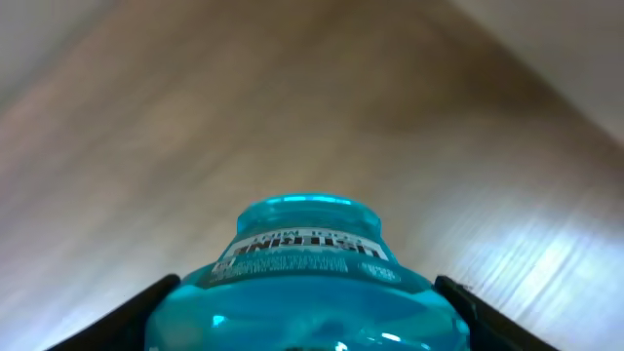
Input: Let me know the depth of point (103, 109). In centimetres, please. Format: JSON
Output: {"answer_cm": 39}
Input: Distance from point (126, 154) to point (290, 176)? In centimetres, please. Format: JSON
Output: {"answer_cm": 20}
Input: Depth of point (430, 225) from the viewer? In centimetres, please. Format: JSON
Output: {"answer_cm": 39}
Input: What's the camera depth reading for point (580, 227)? In centimetres, please. Format: JSON
Output: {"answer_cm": 39}
Input: From where this photo was taken, how far away is point (289, 117)? In centimetres, please. Format: JSON
Output: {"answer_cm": 40}
Input: Estimate how far from the lens point (126, 154) is. In centimetres, please. Format: JSON
Output: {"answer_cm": 39}
